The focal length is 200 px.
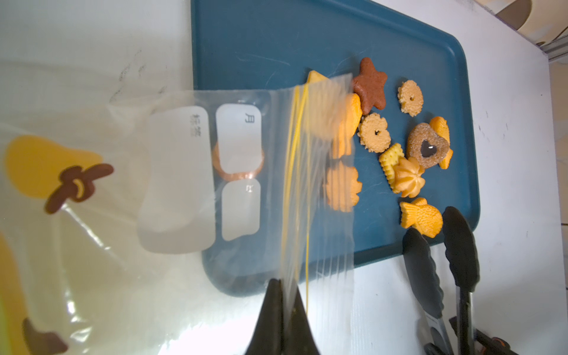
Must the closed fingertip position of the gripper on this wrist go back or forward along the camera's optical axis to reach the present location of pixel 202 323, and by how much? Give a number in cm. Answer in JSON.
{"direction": "forward", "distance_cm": 5.3}

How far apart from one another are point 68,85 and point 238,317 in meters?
0.194

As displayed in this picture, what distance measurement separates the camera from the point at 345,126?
0.657ft

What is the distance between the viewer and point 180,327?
14.2 cm

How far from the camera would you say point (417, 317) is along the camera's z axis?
240 mm

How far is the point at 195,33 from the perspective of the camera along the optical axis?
0.508 feet

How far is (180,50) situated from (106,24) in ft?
0.150

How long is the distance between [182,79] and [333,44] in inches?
6.09

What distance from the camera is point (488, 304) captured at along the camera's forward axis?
0.302 m

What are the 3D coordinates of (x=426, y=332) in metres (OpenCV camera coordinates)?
(0.177, 0.181, 0.245)

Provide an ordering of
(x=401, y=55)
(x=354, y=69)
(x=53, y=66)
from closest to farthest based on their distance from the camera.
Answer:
(x=53, y=66)
(x=354, y=69)
(x=401, y=55)

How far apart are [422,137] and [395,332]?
0.212m

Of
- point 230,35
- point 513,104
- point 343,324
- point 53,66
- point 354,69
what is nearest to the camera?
point 53,66

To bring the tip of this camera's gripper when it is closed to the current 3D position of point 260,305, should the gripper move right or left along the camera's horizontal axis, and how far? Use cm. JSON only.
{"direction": "left", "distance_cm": 1.9}

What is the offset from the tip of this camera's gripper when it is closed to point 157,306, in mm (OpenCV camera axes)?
(-85, 32, 39)

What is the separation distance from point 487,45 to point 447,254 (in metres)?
0.363

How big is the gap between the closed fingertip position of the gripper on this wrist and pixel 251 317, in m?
0.094

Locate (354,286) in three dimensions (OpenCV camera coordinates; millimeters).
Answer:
(74, 107, 205)

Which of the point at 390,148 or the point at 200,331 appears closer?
the point at 200,331

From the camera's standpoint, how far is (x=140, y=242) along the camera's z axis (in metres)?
0.130

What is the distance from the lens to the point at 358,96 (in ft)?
0.657

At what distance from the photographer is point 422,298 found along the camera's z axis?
221mm

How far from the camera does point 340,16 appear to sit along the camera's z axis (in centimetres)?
21.6

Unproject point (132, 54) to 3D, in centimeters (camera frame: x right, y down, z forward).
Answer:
(-10.8, -8.1, 14.1)

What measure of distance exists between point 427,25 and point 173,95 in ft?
1.072

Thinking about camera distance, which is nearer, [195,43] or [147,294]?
[147,294]

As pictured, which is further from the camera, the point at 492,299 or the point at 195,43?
the point at 492,299
